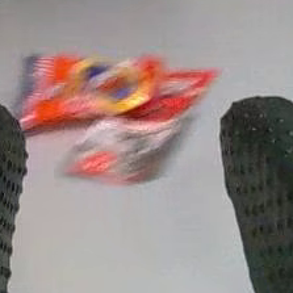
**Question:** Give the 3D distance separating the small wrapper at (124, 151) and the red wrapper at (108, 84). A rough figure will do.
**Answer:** About 4 inches.

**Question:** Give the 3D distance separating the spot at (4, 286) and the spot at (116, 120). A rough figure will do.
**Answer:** About 12 inches.

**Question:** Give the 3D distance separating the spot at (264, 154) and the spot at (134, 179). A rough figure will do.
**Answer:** About 10 inches.

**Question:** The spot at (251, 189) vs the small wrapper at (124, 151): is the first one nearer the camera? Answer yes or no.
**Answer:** Yes.

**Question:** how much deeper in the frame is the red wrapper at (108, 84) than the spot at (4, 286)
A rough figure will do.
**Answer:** About 14 inches.

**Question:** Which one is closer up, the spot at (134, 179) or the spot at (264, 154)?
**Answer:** The spot at (264, 154).

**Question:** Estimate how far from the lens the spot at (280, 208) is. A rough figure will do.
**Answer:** About 3 inches.

